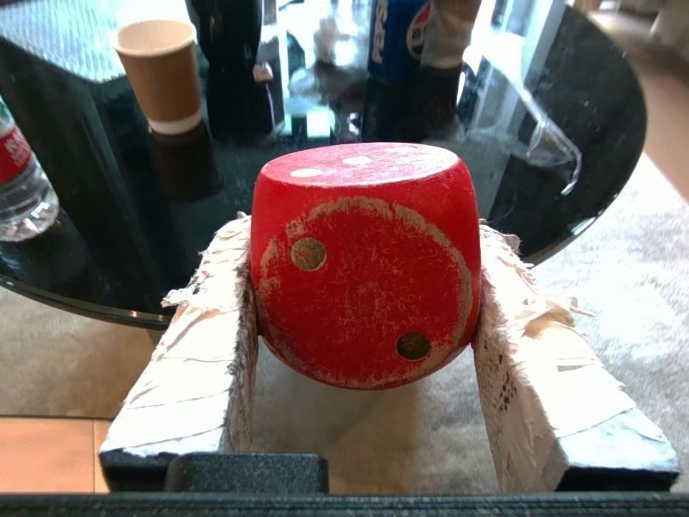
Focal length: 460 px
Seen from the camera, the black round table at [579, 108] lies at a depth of fifty-four centimetres.
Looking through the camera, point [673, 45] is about one hundred fifty-eight centimetres away.
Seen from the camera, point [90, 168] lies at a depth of forty-three centimetres.
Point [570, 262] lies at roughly ninety-six centimetres from the camera.
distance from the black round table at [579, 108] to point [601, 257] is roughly fifty-three centimetres
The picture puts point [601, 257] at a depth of ninety-seven centimetres.
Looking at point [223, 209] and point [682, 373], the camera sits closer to point [223, 209].
